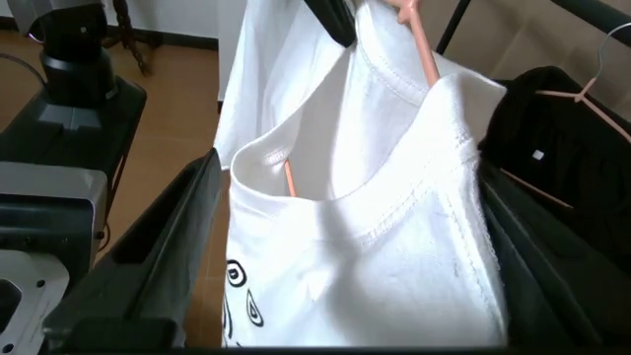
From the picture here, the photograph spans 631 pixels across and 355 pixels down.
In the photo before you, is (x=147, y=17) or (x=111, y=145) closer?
(x=111, y=145)

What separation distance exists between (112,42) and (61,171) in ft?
6.465

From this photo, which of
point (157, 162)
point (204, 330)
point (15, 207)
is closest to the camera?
point (15, 207)

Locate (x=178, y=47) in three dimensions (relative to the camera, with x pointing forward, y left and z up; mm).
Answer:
(2141, 919, 887)

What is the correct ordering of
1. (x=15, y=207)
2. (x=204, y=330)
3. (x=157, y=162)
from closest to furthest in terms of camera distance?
(x=15, y=207), (x=204, y=330), (x=157, y=162)

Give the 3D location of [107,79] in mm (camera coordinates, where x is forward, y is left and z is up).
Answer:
(464, 305, 146)

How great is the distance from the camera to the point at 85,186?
386 millimetres

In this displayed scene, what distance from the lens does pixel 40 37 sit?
1.286ft

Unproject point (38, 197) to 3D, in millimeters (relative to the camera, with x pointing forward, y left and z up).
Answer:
(364, 321, -23)

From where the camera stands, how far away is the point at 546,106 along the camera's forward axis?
0.401 metres

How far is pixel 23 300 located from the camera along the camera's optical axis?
12.03 inches

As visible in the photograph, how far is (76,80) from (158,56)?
1844 mm

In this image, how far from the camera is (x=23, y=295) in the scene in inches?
12.11

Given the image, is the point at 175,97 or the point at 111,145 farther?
the point at 175,97

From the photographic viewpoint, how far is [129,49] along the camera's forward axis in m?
2.002

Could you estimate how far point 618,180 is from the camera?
0.408m

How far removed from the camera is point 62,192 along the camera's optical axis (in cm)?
37.2

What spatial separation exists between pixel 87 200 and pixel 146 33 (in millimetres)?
2072

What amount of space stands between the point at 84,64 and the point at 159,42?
6.435 feet

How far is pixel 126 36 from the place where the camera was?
6.235ft

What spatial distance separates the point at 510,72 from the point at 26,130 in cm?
90.7

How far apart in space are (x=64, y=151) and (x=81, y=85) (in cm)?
9.9
